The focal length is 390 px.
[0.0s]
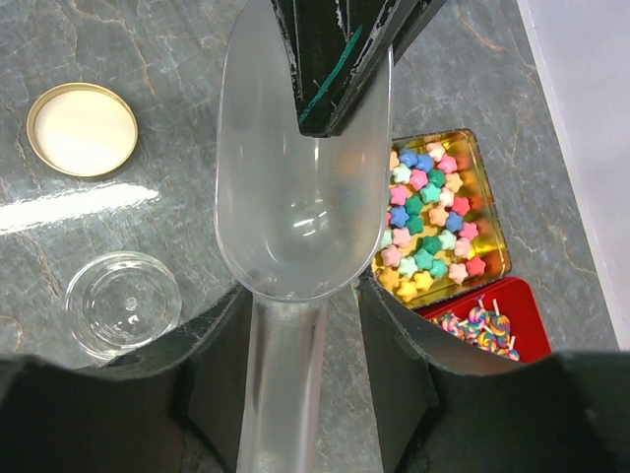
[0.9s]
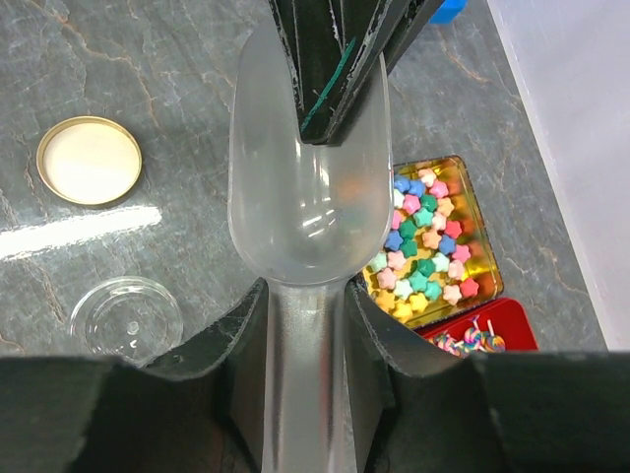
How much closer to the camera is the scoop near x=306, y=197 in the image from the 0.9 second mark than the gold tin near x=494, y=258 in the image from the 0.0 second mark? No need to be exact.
279 millimeters
